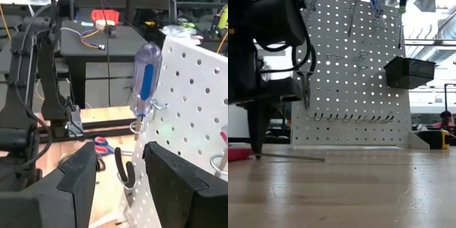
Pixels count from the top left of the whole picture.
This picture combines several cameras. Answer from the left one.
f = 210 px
I'm the arm. In my wrist camera, how far is the blue screwdriver near (146, 79) above or below where I'm pointing? Around 13 millimeters up, I think.
Approach-axis distance from fingertips to the blue screwdriver near (146, 79), please. 127 millimeters ahead.
Relative to the hand, does the blue screwdriver near (146, 79) fall on the left or right? Right, as far as I can tell.
